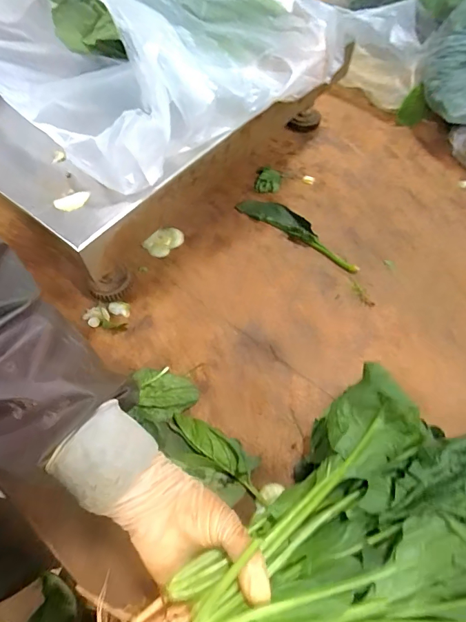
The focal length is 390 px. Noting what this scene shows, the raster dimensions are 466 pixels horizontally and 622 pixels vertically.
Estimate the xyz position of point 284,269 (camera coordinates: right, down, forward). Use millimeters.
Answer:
(65, -53, 497)

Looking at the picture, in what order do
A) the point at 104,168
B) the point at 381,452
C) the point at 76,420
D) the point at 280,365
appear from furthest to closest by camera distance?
the point at 280,365
the point at 104,168
the point at 381,452
the point at 76,420

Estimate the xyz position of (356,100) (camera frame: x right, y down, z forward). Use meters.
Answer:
(0.214, -0.364, 0.676)

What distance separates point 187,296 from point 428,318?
289 millimetres

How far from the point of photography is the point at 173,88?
325 millimetres

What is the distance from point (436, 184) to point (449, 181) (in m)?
0.02

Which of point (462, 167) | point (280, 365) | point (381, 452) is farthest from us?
point (462, 167)

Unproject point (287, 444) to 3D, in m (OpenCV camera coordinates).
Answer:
(0.054, 0.133, 0.389)

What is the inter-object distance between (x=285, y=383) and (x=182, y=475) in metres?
0.16

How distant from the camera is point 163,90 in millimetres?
327

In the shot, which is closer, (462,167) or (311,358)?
(311,358)

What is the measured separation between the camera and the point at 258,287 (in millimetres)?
483

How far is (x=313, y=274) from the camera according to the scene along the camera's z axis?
1.627 feet

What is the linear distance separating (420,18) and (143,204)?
0.57 m

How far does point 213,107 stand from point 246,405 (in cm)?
29.2

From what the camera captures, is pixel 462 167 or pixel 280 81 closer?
pixel 280 81

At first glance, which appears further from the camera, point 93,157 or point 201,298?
point 201,298

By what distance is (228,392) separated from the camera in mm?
414

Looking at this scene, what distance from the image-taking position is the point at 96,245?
0.36 metres

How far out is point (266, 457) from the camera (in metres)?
0.38

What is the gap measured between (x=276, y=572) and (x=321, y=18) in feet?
1.63

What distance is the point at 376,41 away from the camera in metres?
0.60

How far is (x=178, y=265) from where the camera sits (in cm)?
49.7
